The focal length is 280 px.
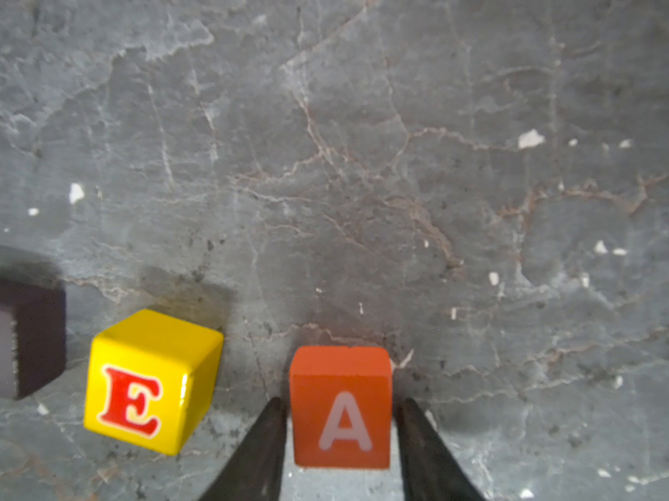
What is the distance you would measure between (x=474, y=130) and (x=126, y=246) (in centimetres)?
11.0

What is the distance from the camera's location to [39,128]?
0.09 metres

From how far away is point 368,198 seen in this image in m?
0.08

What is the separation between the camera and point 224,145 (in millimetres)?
83

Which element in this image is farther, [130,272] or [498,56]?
[130,272]

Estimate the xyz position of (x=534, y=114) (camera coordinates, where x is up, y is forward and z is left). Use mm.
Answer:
(35, 74, -55)

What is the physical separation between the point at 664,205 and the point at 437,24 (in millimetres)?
79

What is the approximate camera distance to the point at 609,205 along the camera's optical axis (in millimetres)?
77

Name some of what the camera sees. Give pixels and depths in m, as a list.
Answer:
- floor [437,173]: 0.079 m
- block [342,438]: 0.081 m

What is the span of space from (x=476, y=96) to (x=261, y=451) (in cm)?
10.4

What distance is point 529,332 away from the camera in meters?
0.09

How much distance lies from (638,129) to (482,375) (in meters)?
0.08

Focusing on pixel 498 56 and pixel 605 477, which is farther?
pixel 605 477

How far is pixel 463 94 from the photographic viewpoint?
75 millimetres

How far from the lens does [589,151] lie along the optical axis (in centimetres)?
7.5

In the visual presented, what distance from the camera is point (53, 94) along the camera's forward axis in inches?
3.33

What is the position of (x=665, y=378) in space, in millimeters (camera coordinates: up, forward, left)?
(-38, 85, -105)
